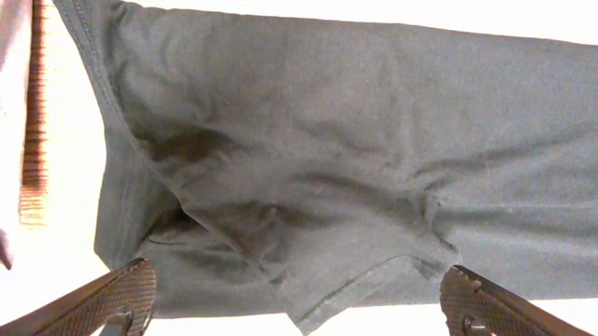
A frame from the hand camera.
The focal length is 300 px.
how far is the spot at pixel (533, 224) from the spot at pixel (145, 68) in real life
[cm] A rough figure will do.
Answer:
33
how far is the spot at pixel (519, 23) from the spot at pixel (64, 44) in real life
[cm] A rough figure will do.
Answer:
31
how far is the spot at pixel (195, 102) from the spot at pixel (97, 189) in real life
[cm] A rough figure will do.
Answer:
10
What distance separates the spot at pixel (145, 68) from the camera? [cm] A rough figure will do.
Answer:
20
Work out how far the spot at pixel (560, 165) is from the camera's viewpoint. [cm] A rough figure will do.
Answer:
24
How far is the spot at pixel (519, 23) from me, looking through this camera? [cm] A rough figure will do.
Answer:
21
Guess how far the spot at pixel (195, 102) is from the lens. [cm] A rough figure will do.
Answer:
21
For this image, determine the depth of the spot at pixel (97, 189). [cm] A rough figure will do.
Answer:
23
